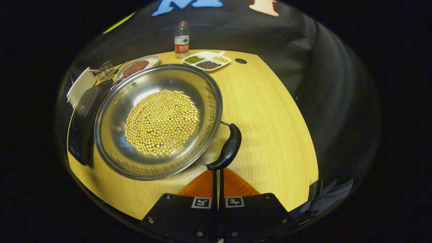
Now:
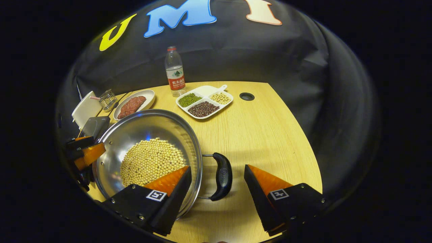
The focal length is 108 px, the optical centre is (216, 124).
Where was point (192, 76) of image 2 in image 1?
[194, 45]
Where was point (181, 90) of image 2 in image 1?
[183, 54]
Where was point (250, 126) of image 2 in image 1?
[246, 78]
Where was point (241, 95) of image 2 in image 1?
[236, 59]
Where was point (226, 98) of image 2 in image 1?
[225, 60]
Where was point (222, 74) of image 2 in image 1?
[219, 44]
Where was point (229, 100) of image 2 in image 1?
[228, 61]
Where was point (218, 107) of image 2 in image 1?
[220, 64]
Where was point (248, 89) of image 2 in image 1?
[241, 56]
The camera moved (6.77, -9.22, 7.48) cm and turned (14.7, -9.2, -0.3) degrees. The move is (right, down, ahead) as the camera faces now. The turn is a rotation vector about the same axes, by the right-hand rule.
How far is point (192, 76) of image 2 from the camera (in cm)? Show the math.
In image 1: (194, 45)
Lens distortion: too large to triangulate
Depth by eye ~ 46.4 cm
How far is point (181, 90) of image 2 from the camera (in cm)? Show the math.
In image 1: (183, 54)
Lens distortion: too large to triangulate
Depth by eye ~ 37.3 cm
